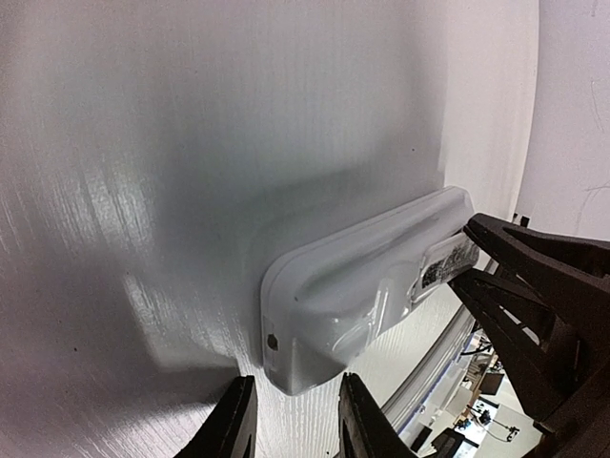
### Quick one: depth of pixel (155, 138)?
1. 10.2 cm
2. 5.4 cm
2

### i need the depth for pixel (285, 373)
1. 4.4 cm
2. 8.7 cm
2

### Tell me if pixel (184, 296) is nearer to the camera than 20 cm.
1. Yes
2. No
1

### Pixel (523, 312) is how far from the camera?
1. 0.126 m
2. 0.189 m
1

